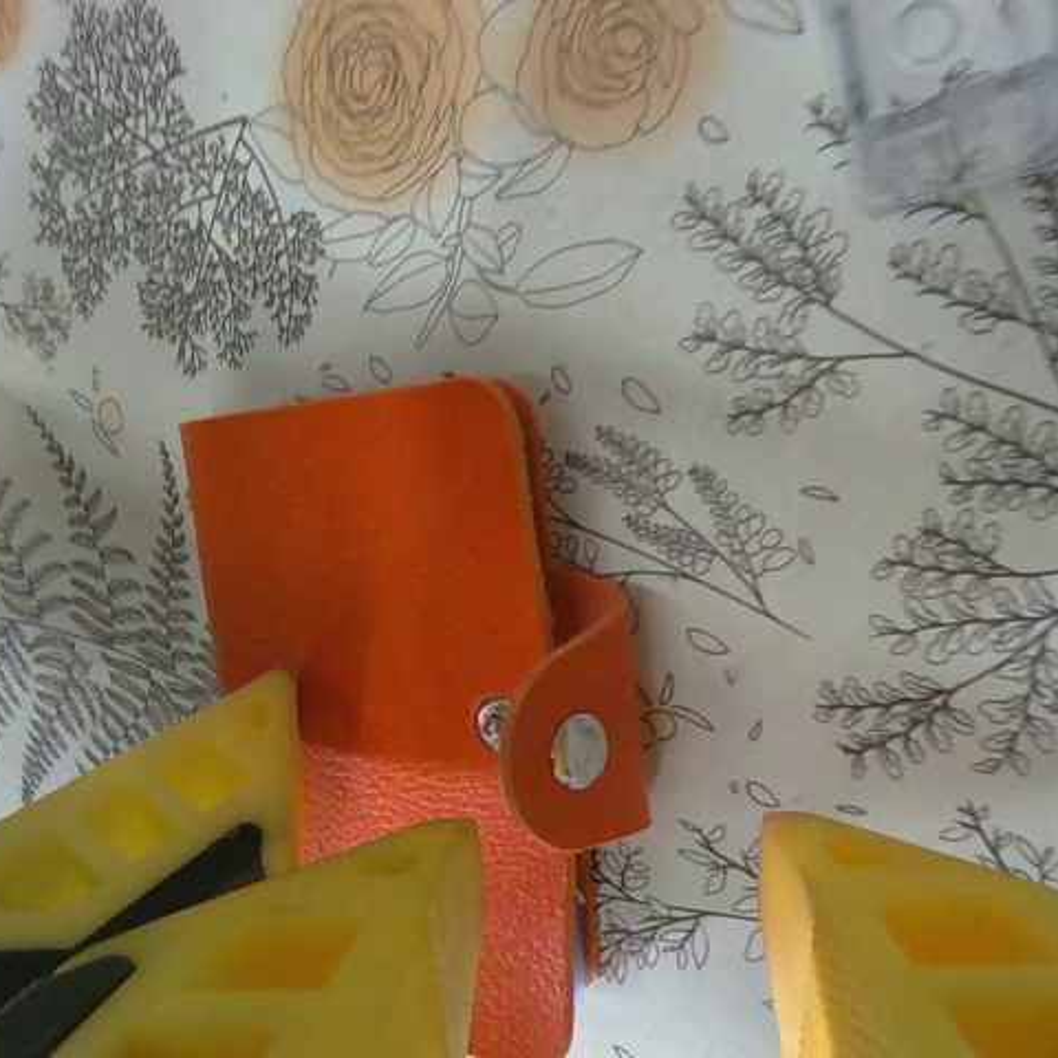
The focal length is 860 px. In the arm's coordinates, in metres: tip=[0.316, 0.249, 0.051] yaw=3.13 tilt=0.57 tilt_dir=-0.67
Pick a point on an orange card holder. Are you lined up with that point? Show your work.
Orange card holder: pixel (375, 530)
Where the gripper would land: (731, 746)
Error right in the picture ≈ -0.052 m
Error up in the picture ≈ 0.032 m
Picture right, in the arm's axes = (cos(yaw), sin(yaw)) = (cos(3.13), sin(3.13)) = (-1.000, 0.012)
Picture up, in the arm's axes = (-sin(yaw), cos(yaw)) = (-0.012, -1.000)
Move = error right × picture right + error up × picture up = -0.052 × (-1.000, 0.012) + 0.032 × (-0.012, -1.000) = (0.052, -0.033) m
Goal = tip + move = (0.316, 0.249) + (0.052, -0.033) = (0.368, 0.216) m
Distance to move = √(0.052² + (-0.033)²) = 0.062 m
Lined up (within 0.02 m)? 0.062 ≥ 0.02, so no
